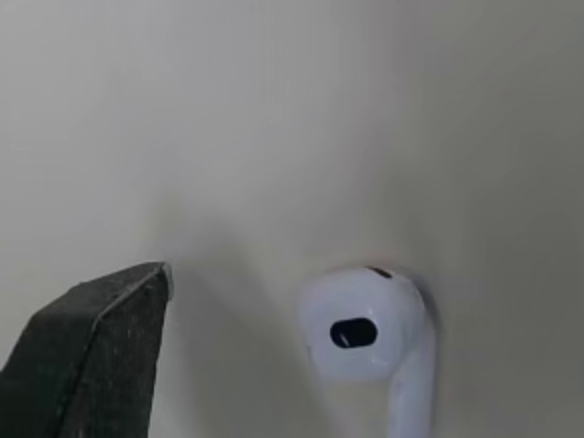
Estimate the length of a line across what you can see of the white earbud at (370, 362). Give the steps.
Physical size ~ 1.5 cm
Edge pixels: (330, 379), (434, 337)
Size in pixels = sqrt((434 - 330)**2 + (379 - 337)**2) = 112 px
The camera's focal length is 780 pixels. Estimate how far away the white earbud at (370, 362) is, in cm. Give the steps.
Distance = focal length * physical size / size in pixels = 780 * 1.5 / 112 = 10.4 cm
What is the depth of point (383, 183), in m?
0.10
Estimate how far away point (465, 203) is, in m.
0.10
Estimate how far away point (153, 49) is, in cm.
9.7
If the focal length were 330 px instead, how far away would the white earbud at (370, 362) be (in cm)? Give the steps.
Distance = focal length * physical size / size in pixels = 330 * 1.5 / 112 = 4.4 cm
